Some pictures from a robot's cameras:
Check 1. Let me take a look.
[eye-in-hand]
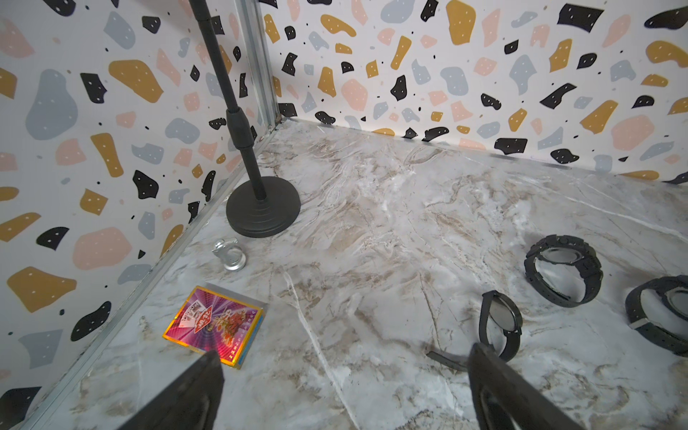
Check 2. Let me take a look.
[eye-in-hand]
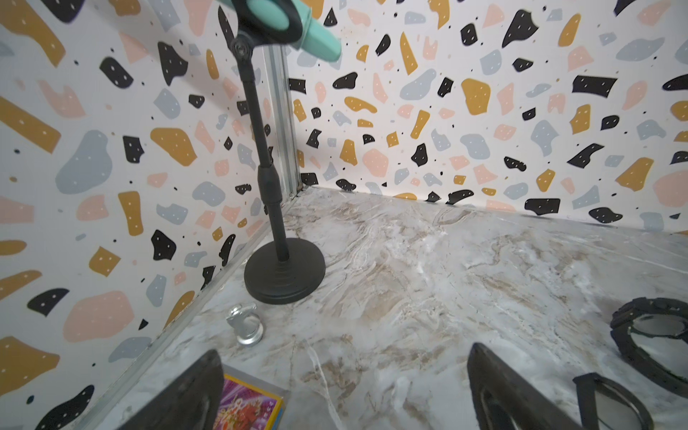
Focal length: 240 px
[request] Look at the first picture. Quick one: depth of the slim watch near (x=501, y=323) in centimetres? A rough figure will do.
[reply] 27
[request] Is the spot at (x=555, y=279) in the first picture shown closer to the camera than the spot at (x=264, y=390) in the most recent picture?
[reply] No
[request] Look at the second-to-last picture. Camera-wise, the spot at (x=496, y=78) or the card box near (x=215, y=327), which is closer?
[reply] card box near (x=215, y=327)
